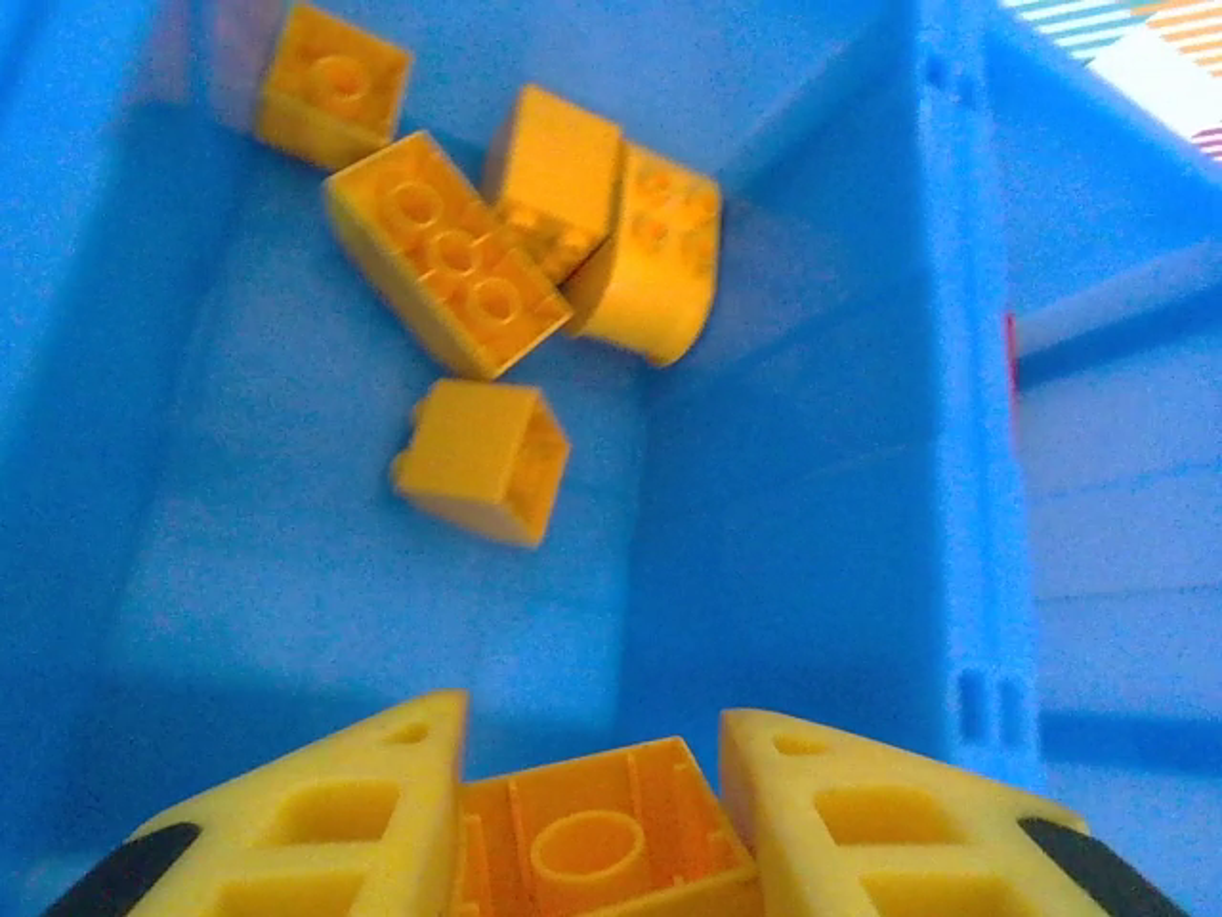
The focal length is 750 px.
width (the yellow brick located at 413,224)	36 millimeters.
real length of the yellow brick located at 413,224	63 millimeters.
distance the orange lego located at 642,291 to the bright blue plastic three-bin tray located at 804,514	78 millimeters.
